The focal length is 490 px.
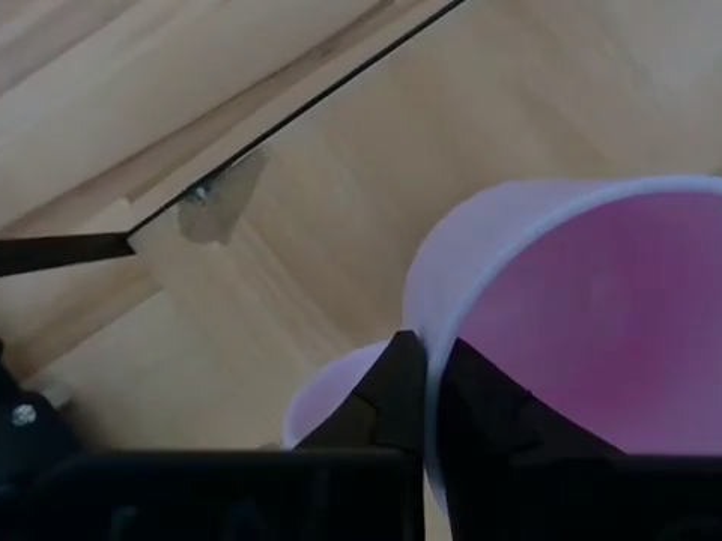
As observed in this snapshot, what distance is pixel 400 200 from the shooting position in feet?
0.60

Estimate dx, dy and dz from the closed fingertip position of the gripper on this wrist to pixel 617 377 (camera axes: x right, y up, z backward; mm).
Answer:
(62, -12, -33)

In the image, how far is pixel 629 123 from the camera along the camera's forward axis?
6.98 inches

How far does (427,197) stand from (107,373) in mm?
179

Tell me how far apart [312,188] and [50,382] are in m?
0.17

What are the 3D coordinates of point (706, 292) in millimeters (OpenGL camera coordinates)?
(89, -6, -121)

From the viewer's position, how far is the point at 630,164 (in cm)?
17.9

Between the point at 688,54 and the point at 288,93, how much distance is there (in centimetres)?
18.3

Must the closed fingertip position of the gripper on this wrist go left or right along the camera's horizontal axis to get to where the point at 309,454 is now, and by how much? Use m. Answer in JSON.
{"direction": "left", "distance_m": 0.018}

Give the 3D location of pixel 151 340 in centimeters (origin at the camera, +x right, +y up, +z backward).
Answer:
(-10.2, -3.4, -24.0)

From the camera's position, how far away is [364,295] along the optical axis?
191mm

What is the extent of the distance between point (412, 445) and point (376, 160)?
13.7 centimetres

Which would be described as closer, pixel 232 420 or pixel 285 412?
pixel 285 412

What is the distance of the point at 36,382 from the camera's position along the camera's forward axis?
0.24m

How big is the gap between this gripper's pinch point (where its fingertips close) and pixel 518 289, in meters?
0.06

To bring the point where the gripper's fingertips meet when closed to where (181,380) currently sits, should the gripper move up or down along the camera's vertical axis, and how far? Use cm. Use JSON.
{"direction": "down", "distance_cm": 3.4}

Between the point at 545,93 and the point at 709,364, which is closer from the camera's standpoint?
the point at 709,364

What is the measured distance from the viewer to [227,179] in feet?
0.61

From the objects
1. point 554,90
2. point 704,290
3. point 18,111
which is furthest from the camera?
point 18,111

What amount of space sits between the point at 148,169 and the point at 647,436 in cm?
22.2

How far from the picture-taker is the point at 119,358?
24.2cm

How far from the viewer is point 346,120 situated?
0.591 ft

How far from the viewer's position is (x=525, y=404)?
7.0 centimetres

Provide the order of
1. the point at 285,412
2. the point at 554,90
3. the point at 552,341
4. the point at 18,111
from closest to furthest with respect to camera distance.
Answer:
the point at 552,341, the point at 554,90, the point at 285,412, the point at 18,111

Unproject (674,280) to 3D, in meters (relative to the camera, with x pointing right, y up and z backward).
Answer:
(0.085, -0.003, -0.128)

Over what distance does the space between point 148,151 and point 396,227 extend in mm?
124

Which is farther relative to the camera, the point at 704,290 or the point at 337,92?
the point at 337,92
